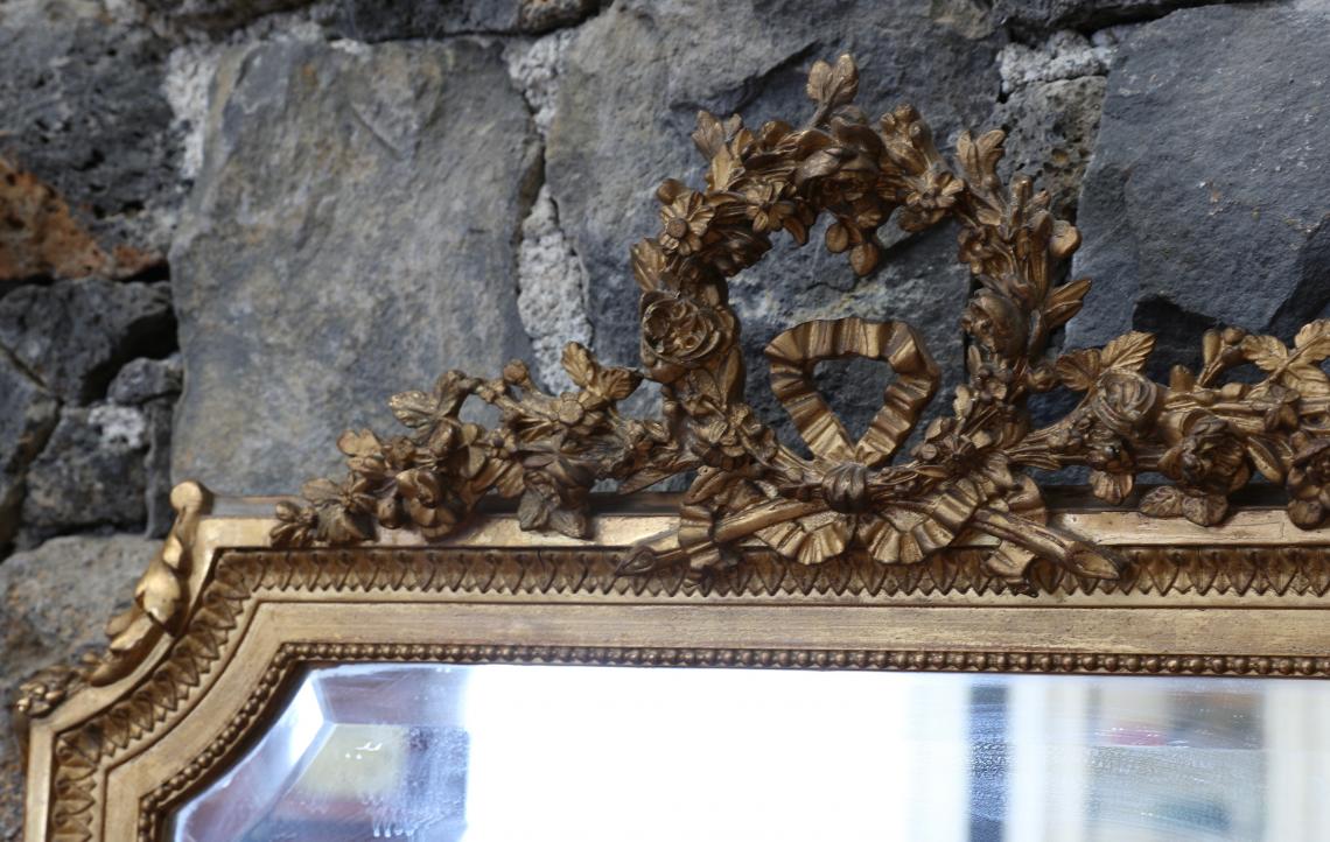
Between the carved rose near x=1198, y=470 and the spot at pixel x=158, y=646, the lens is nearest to the carved rose near x=1198, y=470.
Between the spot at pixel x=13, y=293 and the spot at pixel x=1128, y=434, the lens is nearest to the spot at pixel x=1128, y=434.
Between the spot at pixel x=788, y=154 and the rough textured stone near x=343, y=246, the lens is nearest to the spot at pixel x=788, y=154.
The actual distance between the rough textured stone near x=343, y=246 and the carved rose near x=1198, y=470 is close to 64 cm.
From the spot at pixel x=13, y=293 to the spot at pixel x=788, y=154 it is 67 cm.
